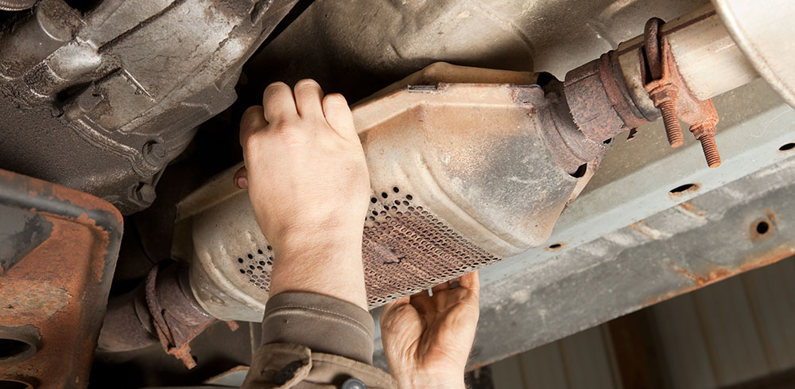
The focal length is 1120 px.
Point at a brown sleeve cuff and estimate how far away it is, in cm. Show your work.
Location: (319, 324)
Edges: (265, 312), (372, 337)
Size in pixels = √((372 − 265)² + (337 − 312)²) = 110 px
Physical size ≈ 8.4 cm
Distance = focal length × physical size ÷ size in pixels = 1120 × 8.4 ÷ 110 = 85.5 cm
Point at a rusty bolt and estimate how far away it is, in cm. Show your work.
Location: (668, 110)
Edges: (660, 82), (678, 146)
Size in pixels = √((678 − 660)² + (146 − 82)²) = 66 px
Physical size ≈ 5.1 cm
Distance = focal length × physical size ÷ size in pixels = 1120 × 5.1 ÷ 66 = 86.5 cm
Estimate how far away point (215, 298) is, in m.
1.123
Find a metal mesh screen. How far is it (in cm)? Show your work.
Location: (393, 250)
Edges: (238, 265), (498, 258)
Size in pixels = √((498 − 238)² + (265 − 258)²) = 260 px
Physical size ≈ 23.6 cm
Distance = focal length × physical size ÷ size in pixels = 1120 × 23.6 ÷ 260 = 101.7 cm
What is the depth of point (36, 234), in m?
0.900
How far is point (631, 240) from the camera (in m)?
1.341
